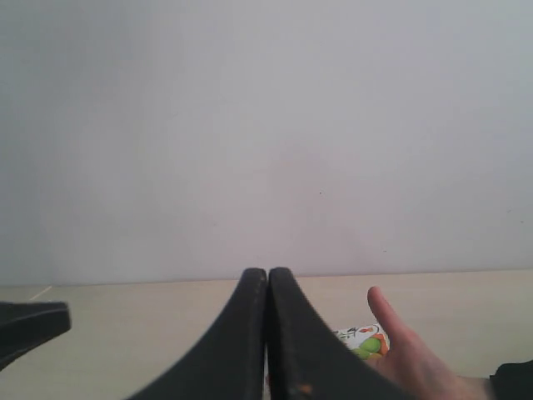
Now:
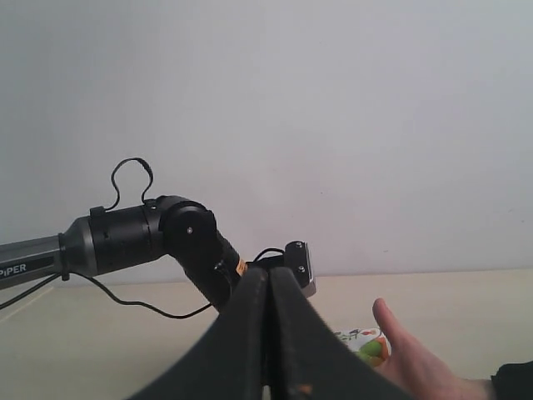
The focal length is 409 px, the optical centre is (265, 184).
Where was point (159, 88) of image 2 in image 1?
[160, 88]
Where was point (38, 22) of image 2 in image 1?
[41, 21]
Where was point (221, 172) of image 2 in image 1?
[221, 171]
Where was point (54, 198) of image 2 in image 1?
[56, 197]
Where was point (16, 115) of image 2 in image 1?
[18, 114]
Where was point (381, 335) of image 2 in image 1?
[379, 331]
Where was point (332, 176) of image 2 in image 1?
[333, 175]
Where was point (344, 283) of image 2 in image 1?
[344, 283]
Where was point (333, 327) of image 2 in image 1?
[332, 326]
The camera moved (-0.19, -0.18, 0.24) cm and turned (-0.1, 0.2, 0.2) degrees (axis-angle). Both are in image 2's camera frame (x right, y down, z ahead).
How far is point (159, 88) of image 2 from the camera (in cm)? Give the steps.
Same point in image 1: (160, 88)
Lens distortion: small
Without the rotation = (160, 88) rotated by (0.1, -0.2, -0.2) degrees = (158, 88)
Shift in x = 158 - 159 = -1 px, too small to triangulate
Estimated depth ~ 71.8 cm
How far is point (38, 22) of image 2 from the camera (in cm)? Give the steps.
Same point in image 1: (41, 21)
Lens distortion: small
Without the rotation = (41, 21) rotated by (0.1, -0.2, -0.2) degrees = (38, 21)
Shift in y = 21 - 22 = -1 px, too small to triangulate
Estimated depth ~ 72.0 cm
